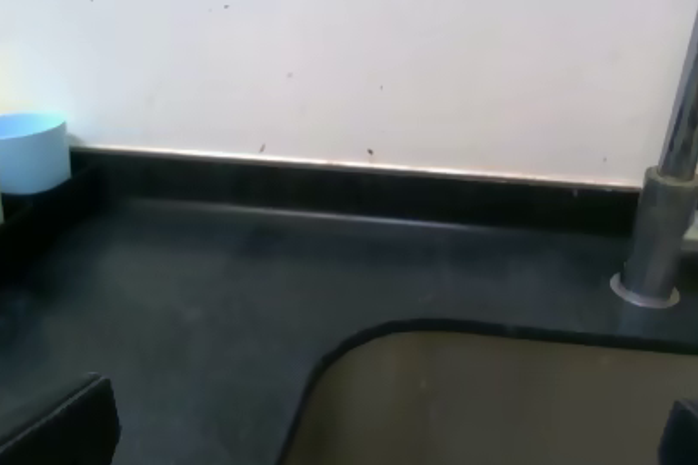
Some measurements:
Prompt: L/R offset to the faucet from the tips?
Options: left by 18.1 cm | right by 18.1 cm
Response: right by 18.1 cm

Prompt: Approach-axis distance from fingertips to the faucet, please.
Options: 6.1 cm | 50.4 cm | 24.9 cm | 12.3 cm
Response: 24.9 cm

